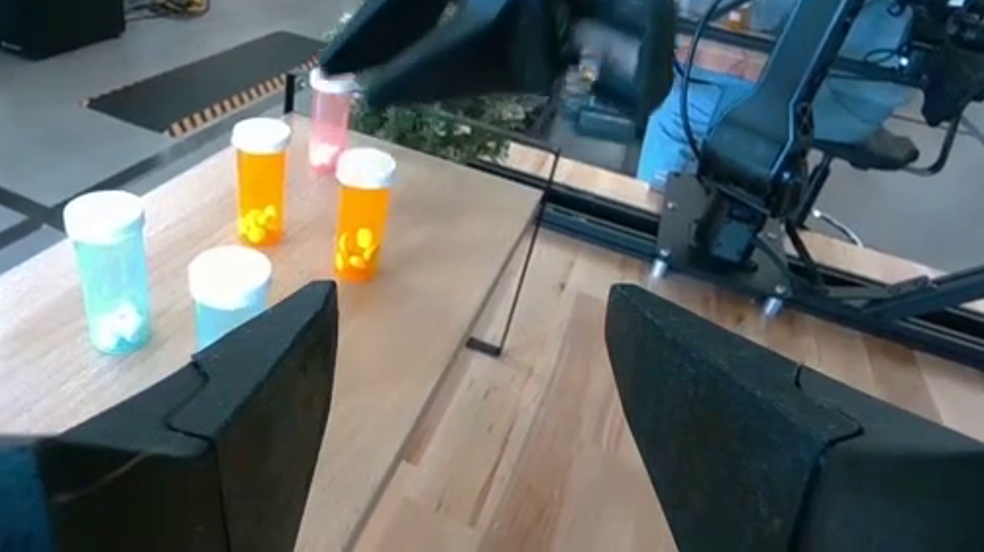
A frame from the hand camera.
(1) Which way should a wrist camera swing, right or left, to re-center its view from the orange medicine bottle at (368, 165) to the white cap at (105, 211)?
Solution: Left
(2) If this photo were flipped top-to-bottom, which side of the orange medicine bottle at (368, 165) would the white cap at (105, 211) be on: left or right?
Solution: Left
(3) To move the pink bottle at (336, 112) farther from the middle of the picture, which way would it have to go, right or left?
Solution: Left
